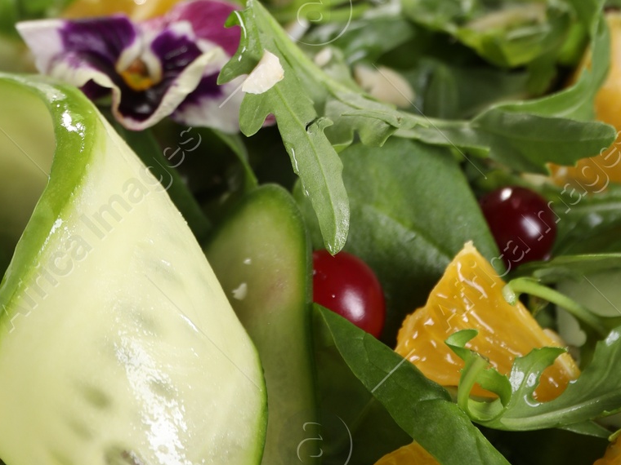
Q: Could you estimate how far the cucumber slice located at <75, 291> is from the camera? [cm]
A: roughly 32.5 cm
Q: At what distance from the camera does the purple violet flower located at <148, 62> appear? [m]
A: roughly 0.372 m
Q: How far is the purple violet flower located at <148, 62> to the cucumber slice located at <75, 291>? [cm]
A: roughly 5.2 cm
